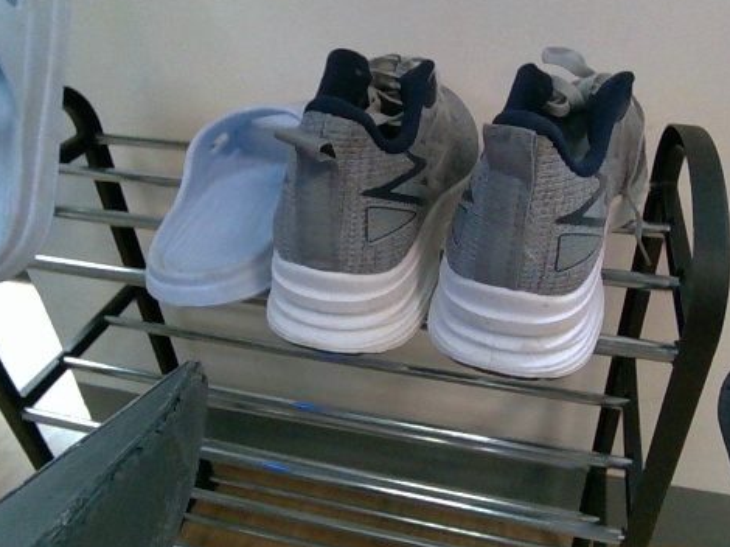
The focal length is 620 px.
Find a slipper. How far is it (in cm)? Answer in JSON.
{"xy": [212, 249], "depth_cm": 35.2}
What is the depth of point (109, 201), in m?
0.558
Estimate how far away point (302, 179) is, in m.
0.278
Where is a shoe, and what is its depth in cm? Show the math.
Location: (517, 299)
Opposite edges: (467, 191), (603, 235)
Size in pixels = sqrt((603 - 467)**2 + (235 - 191)**2) = 143 px
Physical size ~ 6.2 cm
Distance from the camera = focal length * physical size / size in pixels = 620 * 6.2 / 143 = 26.9 cm
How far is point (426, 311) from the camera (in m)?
0.315
